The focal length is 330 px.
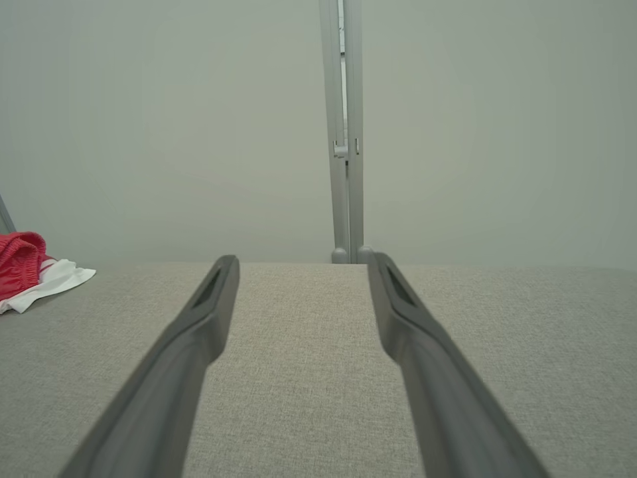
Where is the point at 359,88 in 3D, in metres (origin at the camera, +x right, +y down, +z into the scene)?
(0.080, -0.298, 0.649)

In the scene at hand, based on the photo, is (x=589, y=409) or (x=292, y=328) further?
(x=292, y=328)

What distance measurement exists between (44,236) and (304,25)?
886mm

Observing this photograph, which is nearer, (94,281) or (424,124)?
(94,281)

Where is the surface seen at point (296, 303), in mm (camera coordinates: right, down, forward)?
(-25, 72, 368)

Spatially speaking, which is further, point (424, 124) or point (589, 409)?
point (424, 124)

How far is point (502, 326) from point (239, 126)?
60.5cm

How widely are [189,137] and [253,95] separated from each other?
17.8 centimetres

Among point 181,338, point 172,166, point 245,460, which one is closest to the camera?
point 181,338

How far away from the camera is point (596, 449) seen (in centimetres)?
21.4

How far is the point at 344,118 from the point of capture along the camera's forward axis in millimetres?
674

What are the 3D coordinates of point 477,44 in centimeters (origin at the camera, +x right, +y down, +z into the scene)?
(28.5, -34.9, 59.7)

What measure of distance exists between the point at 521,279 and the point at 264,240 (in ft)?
1.795

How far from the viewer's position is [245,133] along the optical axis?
0.698 metres

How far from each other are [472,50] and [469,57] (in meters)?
0.012

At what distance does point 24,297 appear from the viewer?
391 millimetres

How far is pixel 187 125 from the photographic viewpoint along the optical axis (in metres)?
0.701

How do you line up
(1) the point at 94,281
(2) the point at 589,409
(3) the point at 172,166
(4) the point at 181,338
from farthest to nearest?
(3) the point at 172,166 → (1) the point at 94,281 → (2) the point at 589,409 → (4) the point at 181,338

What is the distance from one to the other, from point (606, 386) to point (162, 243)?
85.8 centimetres

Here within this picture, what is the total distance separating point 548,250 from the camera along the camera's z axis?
0.733 metres

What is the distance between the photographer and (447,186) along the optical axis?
0.706 metres

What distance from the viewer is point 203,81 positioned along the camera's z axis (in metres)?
0.661

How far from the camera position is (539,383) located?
0.262m
